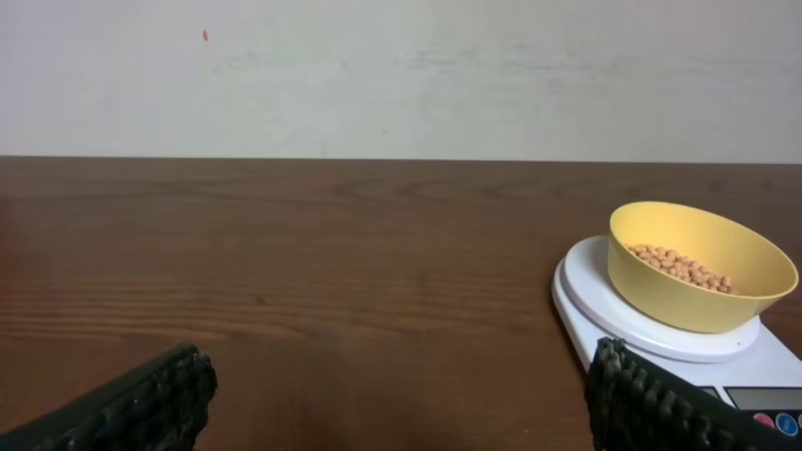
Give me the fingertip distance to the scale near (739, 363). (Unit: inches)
About 11.7 inches from the scale near (739, 363).

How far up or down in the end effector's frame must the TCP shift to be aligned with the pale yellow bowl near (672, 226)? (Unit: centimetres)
The up/down offset of the pale yellow bowl near (672, 226) from the tool axis, in the gripper frame, is 7.9 centimetres down.

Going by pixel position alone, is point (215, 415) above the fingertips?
No.

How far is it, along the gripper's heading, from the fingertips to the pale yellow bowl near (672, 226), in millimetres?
237 millimetres forward.

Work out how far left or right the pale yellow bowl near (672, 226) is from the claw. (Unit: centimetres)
Roughly 22.7 centimetres right for the pale yellow bowl near (672, 226).

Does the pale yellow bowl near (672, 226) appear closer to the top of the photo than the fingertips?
Yes.

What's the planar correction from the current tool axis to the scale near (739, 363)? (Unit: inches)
The alignment correction needed for the scale near (739, 363) in the gripper frame is 9.0 inches right and 5.2 inches down.

